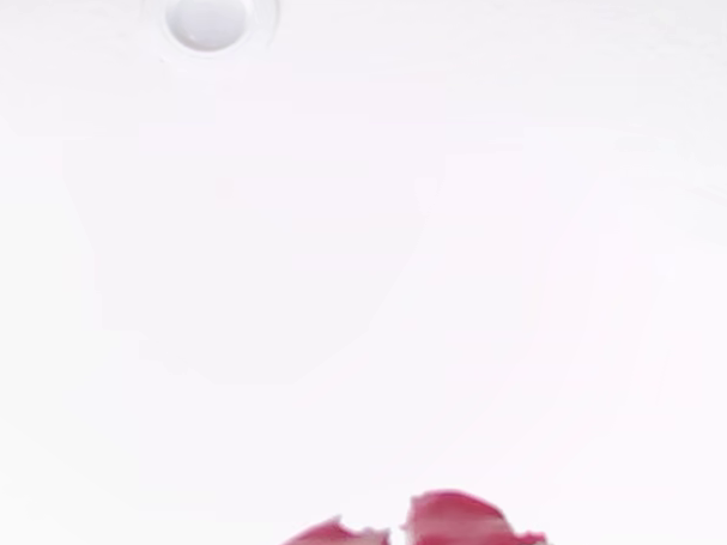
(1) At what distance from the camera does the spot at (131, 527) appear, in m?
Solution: approximately 0.631 m
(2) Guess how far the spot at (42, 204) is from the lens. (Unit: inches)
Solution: approximately 26.1 in
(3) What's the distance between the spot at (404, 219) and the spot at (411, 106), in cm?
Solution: approximately 5.3 cm
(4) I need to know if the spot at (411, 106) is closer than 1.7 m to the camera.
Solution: yes
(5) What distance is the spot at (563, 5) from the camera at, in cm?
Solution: approximately 67.6 cm
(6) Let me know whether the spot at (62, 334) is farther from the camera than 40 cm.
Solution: yes
